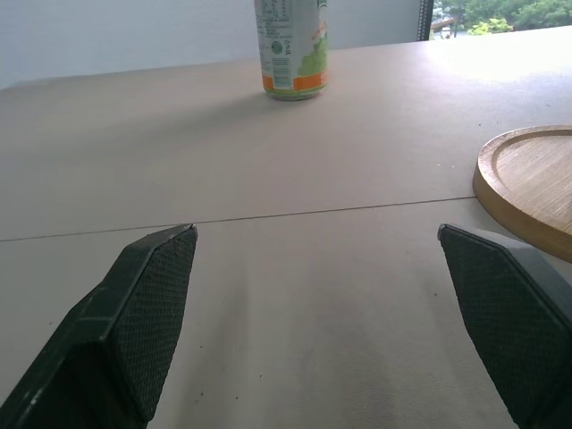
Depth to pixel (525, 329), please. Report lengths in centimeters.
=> Depth: 6.5 cm.
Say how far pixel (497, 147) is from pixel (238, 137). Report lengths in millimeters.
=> roughly 185 mm
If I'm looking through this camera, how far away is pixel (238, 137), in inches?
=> The camera is 11.4 in from pixel (238, 137).
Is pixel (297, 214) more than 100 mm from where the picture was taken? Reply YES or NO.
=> YES
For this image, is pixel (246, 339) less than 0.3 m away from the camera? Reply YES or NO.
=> YES
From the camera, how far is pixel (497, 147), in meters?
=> The camera is 0.209 m from pixel (497, 147).
